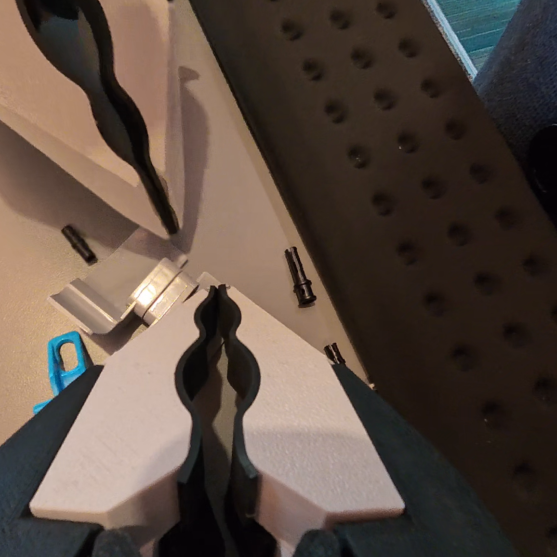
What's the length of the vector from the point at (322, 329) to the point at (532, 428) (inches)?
They're about 3.1 in apart.
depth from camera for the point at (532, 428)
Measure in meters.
That's 0.145 m.
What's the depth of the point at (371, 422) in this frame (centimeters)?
Roughly 8.0 cm from the viewpoint.
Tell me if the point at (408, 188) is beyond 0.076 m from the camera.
yes
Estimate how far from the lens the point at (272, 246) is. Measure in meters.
That's 0.168 m.
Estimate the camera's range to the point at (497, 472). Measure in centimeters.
The depth is 13.7 cm.
